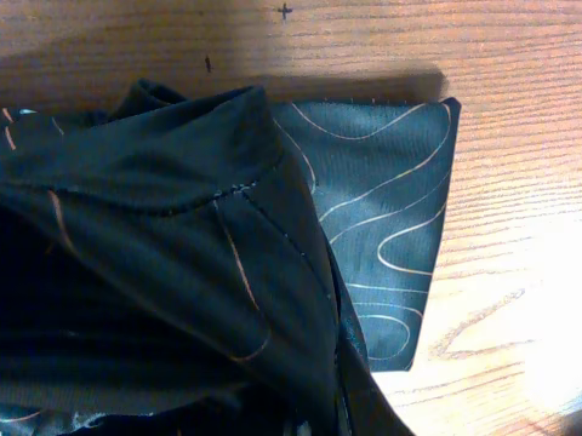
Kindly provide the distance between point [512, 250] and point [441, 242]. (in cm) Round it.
6
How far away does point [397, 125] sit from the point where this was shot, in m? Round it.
0.18
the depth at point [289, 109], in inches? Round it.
7
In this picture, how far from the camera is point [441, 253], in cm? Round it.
23
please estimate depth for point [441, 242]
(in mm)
231
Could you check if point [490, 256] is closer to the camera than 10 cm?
no
